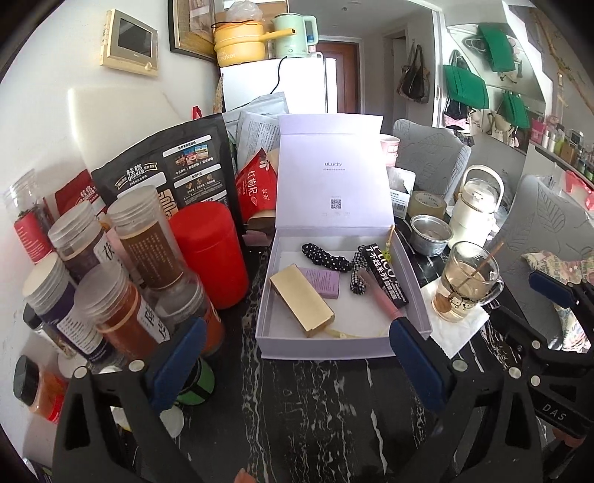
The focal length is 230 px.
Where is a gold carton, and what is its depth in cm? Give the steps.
Pixel: (302, 299)
Edge pixels: (288, 308), (314, 290)
Apparent size = sqrt((314 - 288)^2 + (308 - 290)^2) = 32 px
True size ≈ 4.3 cm
Depth = focal length * true size / apparent size = 230 * 4.3 / 32 = 30.9 cm
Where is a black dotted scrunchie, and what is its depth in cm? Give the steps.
Pixel: (320, 257)
Edge pixels: (301, 248), (351, 270)
Apparent size = sqrt((351 - 301)^2 + (270 - 248)^2) = 55 px
True size ≈ 10.0 cm
Depth = focal length * true size / apparent size = 230 * 10.0 / 55 = 41.8 cm
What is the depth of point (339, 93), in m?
3.117
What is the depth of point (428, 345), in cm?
7.6
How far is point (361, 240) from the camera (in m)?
0.422
